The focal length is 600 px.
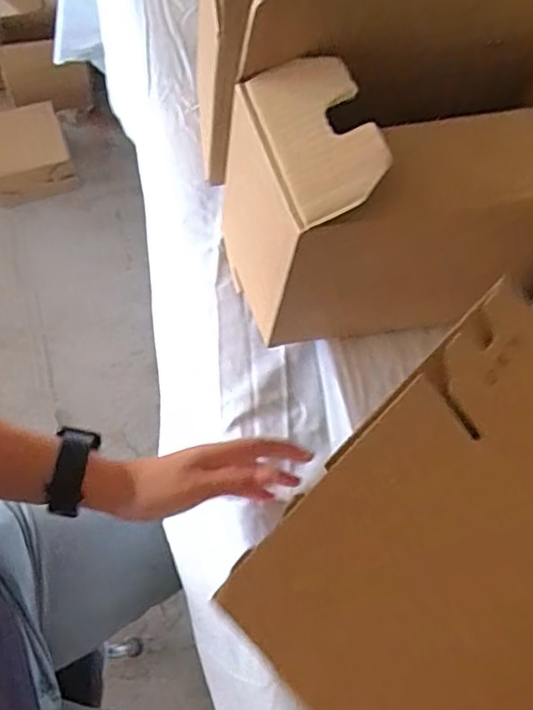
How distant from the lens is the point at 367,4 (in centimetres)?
40.9

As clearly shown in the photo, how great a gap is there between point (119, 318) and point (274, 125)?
0.858 meters

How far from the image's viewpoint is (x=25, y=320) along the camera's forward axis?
46.22 inches

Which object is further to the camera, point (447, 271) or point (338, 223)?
point (447, 271)

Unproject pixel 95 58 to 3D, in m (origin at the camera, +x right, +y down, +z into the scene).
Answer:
(-0.359, -0.588, 1.241)

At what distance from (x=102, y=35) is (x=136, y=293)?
49.8cm

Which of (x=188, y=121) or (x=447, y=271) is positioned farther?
(x=188, y=121)

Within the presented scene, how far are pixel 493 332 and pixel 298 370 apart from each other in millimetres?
192

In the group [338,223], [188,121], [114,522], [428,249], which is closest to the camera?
[338,223]

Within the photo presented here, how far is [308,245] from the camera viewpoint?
1.305ft

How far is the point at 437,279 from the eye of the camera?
0.459m

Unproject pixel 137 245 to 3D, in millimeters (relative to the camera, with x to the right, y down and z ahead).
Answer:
(-286, -224, 1281)

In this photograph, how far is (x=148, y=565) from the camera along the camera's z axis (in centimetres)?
57.4

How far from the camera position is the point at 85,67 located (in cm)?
125.0

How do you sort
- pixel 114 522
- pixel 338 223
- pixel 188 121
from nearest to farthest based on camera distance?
pixel 338 223, pixel 114 522, pixel 188 121

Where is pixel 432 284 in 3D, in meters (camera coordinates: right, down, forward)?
(0.114, -0.046, 0.465)

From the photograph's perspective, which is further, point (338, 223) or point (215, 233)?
point (215, 233)

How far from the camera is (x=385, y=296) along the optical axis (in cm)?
47.2

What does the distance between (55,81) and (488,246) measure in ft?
3.721

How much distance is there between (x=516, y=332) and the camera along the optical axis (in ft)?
1.242

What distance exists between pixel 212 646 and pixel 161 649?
54.8 cm

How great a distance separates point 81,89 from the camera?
130.5cm

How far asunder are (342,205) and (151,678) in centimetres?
90.4
